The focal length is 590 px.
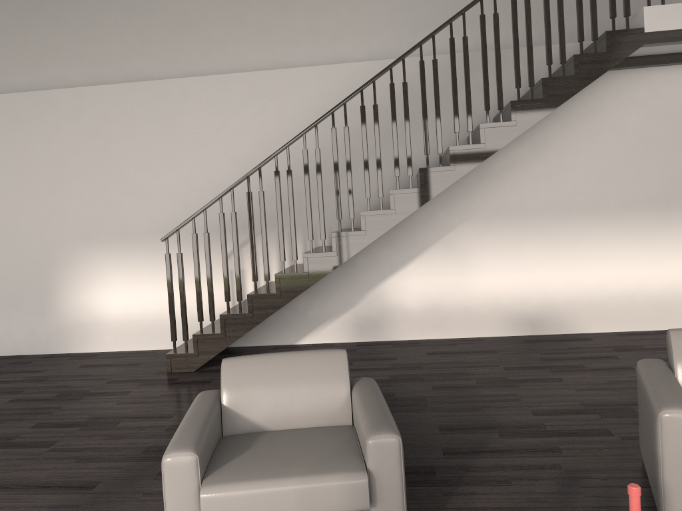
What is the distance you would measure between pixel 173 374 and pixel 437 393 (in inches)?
99.6

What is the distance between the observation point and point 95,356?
6.51 meters

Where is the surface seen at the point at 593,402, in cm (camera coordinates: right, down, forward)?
(174, 117, 407)

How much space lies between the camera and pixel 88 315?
264 inches

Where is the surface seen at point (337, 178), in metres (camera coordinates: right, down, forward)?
(-0.03, -0.49, 5.36)

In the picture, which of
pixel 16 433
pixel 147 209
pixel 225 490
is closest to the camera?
pixel 225 490

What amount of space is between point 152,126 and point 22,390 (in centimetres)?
298

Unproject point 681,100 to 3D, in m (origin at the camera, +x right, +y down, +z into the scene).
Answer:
(3.44, -1.34, 5.95)

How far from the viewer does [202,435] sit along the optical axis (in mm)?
2443

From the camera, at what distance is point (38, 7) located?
7672 mm

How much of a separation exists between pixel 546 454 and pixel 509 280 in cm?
308

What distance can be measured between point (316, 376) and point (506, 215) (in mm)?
3843

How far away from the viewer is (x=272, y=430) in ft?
9.40

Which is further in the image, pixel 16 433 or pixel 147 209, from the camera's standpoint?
pixel 147 209

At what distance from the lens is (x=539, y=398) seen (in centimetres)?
421

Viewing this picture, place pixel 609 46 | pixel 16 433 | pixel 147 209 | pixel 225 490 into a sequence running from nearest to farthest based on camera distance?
pixel 225 490 → pixel 16 433 → pixel 609 46 → pixel 147 209

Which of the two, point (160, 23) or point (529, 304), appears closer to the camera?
point (529, 304)

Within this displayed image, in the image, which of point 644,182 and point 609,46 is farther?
point 644,182

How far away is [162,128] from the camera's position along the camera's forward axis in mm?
6530

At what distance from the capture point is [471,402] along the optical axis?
4.21 meters

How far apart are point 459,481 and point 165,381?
3.14m

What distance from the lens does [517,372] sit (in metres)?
4.88

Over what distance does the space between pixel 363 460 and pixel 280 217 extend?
10.8 ft
